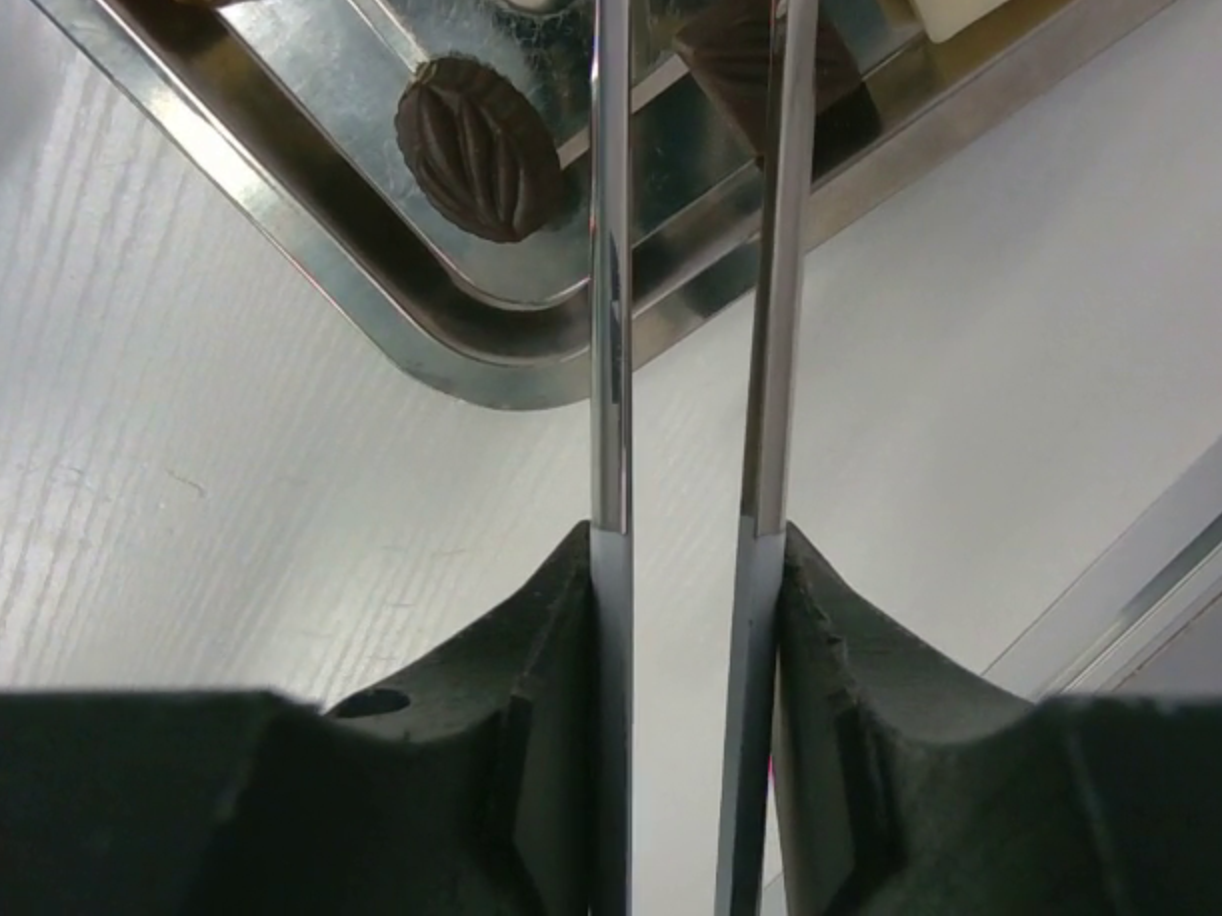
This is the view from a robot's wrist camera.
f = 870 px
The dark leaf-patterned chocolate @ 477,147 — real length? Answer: Roughly 4 cm.
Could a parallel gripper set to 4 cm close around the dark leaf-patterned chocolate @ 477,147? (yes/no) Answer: Yes.
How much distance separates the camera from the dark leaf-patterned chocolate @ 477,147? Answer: Roughly 16 cm.
